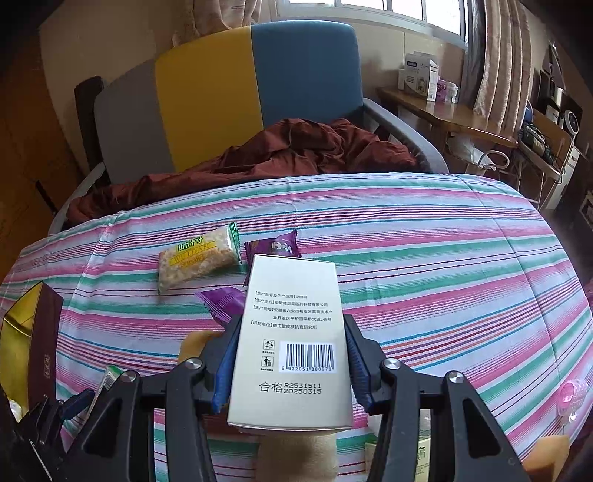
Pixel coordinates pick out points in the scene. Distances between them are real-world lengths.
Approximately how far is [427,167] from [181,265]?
0.501 m

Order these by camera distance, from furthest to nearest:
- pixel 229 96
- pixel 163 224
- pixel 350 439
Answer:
1. pixel 229 96
2. pixel 163 224
3. pixel 350 439

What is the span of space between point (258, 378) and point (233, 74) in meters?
0.840

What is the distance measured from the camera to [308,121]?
445mm

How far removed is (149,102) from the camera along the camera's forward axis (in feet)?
1.889

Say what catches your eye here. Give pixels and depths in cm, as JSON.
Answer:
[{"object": "pale carton", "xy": [293, 334], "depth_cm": 10.2}]

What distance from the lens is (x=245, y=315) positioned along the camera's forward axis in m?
0.106

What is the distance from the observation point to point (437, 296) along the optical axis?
0.653ft

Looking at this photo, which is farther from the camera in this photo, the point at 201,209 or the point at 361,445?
the point at 201,209

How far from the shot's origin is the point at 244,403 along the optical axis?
0.248ft

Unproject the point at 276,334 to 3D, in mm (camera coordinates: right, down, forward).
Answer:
(-7, 35, 101)

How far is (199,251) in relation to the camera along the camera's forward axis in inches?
9.20

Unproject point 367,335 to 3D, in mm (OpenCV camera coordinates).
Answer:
(66, 67, 186)

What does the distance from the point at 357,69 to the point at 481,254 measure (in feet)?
2.447

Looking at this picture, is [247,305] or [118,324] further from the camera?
[118,324]

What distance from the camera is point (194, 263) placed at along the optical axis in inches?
9.01

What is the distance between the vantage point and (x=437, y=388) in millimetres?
65

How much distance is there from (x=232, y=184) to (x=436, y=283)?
1.079ft
